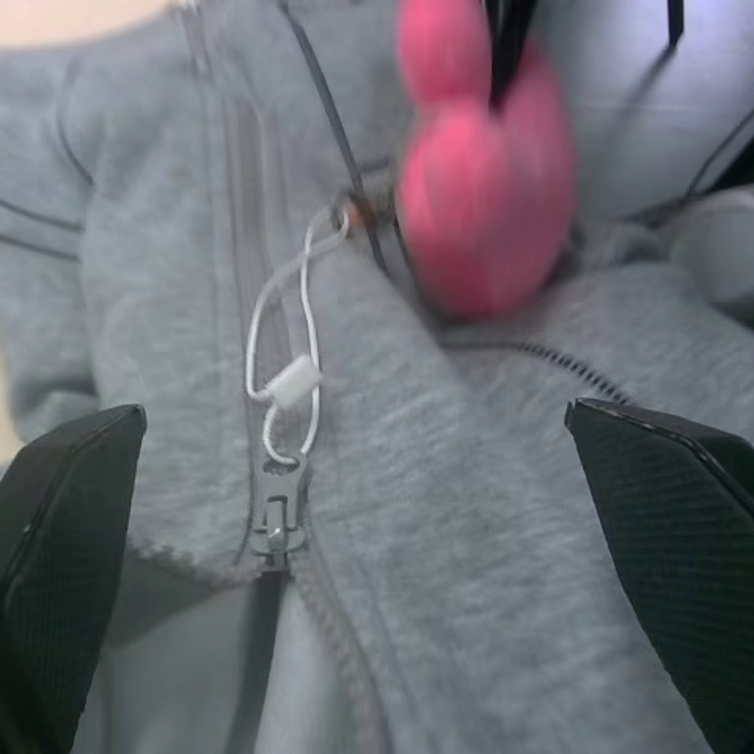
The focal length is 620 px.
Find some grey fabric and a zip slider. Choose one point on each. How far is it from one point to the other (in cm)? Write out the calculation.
Grey fabric: pixel (41, 211), depth ≈ 19.5 cm
Zip slider: pixel (275, 534), depth ≈ 11.1 cm
Difference in the image plane ≈ 11.1 cm
Depth difference = 19.5 - 11.1 = 8.4 cm
Total distance = √(difference in the image plane² + depth difference²) = √(11.1² + 8.4²) = 13.9 cm
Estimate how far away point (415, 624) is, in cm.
10.2
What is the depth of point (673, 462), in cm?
7.7
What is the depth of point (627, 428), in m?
0.086
